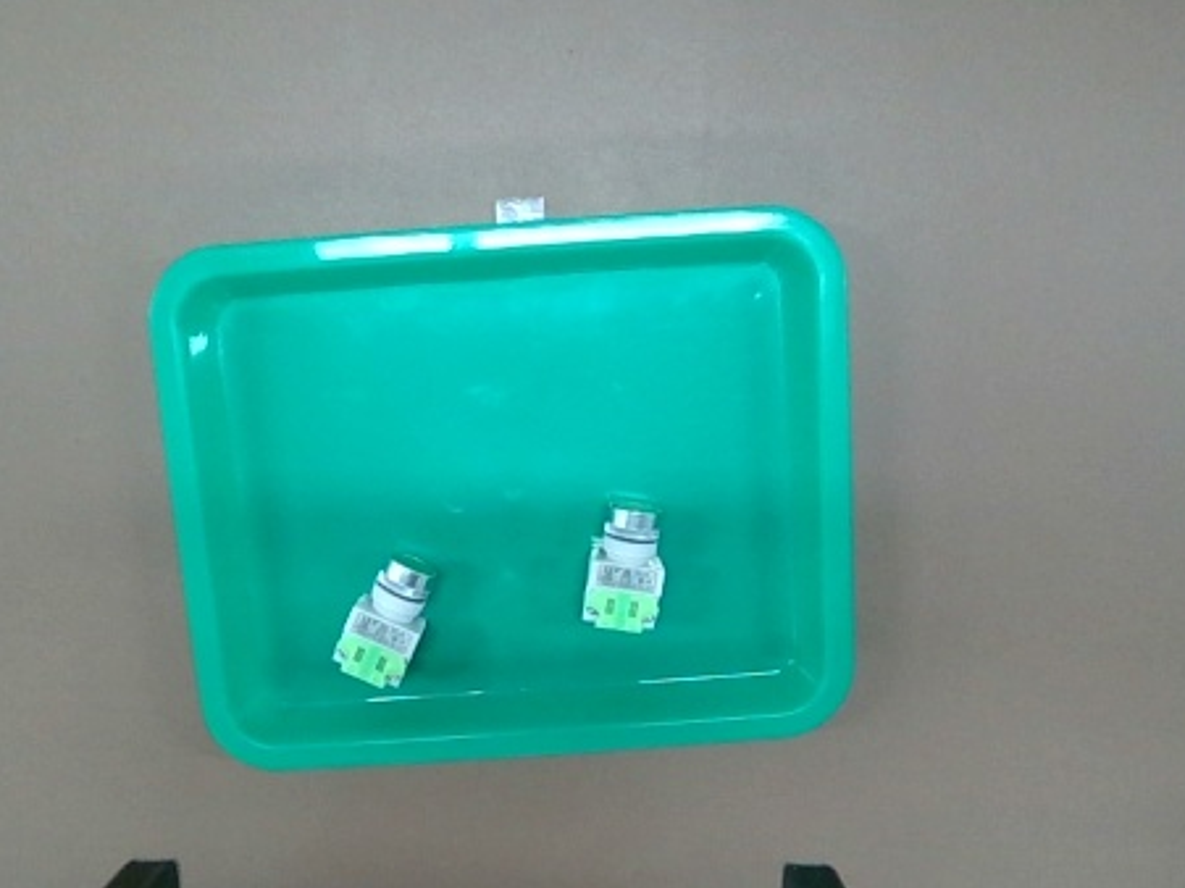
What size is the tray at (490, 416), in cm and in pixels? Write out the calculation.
Physical span ≈ 33.4 cm
Edges: (173, 503), (849, 457)
Span in the image = √((849 - 173)² + (503 - 457)²) = 678 px
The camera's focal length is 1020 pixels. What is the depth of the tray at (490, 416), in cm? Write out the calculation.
Depth = focal length · physical span / span in the image = 1020 · 33.4 / 678 = 50.2 cm
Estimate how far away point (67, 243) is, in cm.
50.6
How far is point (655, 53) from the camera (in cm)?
49.2
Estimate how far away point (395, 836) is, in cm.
56.3
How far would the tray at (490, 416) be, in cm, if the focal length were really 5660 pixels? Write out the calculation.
Depth = focal length · physical span / span in the image = 5660 · 33.4 / 678 = 278.8 cm
